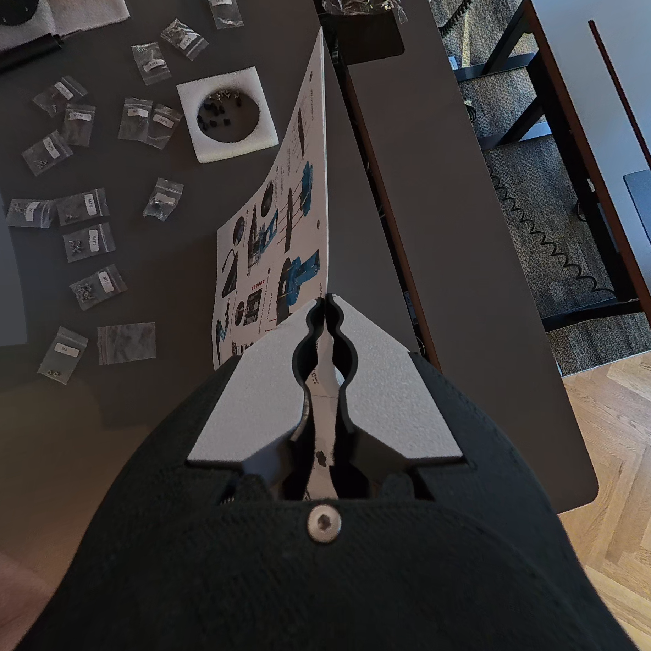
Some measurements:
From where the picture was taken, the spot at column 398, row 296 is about 393 millimeters away.
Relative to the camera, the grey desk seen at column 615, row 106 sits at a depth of 884 millimeters.
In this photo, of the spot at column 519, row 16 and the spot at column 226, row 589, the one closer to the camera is the spot at column 226, row 589.
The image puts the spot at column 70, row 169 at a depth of 400 millimeters.
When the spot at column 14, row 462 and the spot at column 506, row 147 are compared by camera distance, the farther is the spot at column 506, row 147.
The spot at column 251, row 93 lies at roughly 412 millimeters from the camera.
